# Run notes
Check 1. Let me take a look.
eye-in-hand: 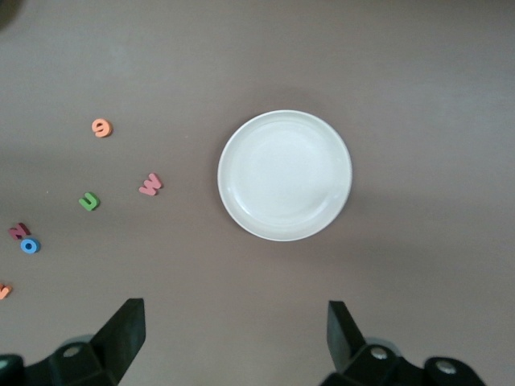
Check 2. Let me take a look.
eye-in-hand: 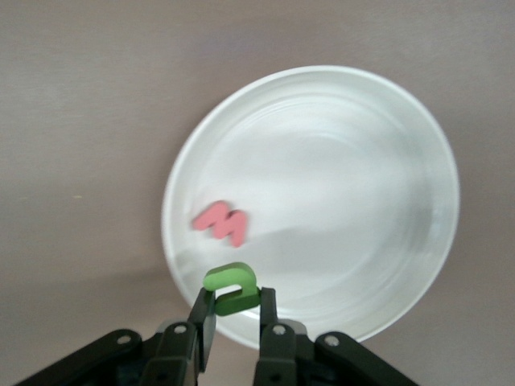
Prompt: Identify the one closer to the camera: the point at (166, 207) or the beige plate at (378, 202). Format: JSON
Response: {"answer": "point at (166, 207)"}

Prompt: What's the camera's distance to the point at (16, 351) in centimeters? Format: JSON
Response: {"answer_cm": 22.6}

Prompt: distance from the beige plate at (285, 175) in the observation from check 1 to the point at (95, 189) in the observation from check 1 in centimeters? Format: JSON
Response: {"answer_cm": 30.0}

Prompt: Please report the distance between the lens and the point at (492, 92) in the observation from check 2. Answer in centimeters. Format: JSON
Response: {"answer_cm": 22.3}

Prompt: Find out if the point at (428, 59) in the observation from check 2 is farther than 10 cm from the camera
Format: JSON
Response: {"answer": true}

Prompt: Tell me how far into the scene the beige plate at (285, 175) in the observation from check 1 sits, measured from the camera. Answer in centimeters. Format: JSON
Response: {"answer_cm": 48.2}

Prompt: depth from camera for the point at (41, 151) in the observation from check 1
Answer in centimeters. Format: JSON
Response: {"answer_cm": 47.5}

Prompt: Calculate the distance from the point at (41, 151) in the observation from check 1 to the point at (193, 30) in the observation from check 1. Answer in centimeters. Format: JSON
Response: {"answer_cm": 29.6}

